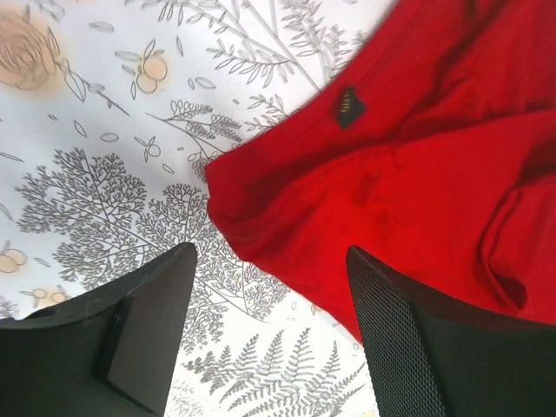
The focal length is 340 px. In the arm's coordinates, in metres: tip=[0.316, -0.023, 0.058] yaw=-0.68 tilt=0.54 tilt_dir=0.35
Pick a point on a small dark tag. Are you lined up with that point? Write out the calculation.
Small dark tag: pixel (352, 108)
Where the gripper would land: (259, 237)
Error right in the image ≈ 0.054 m
Error up in the image ≈ 0.056 m
Image right, in the arm's axes = (cos(yaw), sin(yaw)) = (cos(-0.68), sin(-0.68)) = (0.778, -0.629)
Image up, in the arm's axes = (-sin(yaw), cos(yaw)) = (0.629, 0.778)
Move = error right × image right + error up × image up = 0.054 × (0.778, -0.629) + 0.056 × (0.629, 0.778) = (0.077, 0.010) m
New position = tip + move = (0.316, -0.023) + (0.077, 0.010) = (0.393, -0.013) m
Distance to move = √(0.077² + 0.010²) = 0.078 m
Lined up (within 0.02 m)? 0.078 ≥ 0.02, so no
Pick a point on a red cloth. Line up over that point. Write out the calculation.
Red cloth: pixel (437, 182)
Where the gripper would land: (259, 237)
Error right in the image ≈ 0.112 m
Error up in the image ≈ 0.012 m
Image right, in the arm's axes = (cos(yaw), sin(yaw)) = (cos(-0.68), sin(-0.68)) = (0.778, -0.629)
Image up, in the arm's axes = (-sin(yaw), cos(yaw)) = (0.629, 0.778)
Move = error right × image right + error up × image up = 0.112 × (0.778, -0.629) + 0.012 × (0.629, 0.778) = (0.095, -0.061) m
New position = tip + move = (0.316, -0.023) + (0.095, -0.061) = (0.411, -0.084) m
Distance to move = √(0.095² + (-0.061)²) = 0.113 m
Lined up before the move (within 0.02 m)? 0.113 ≥ 0.02, so no
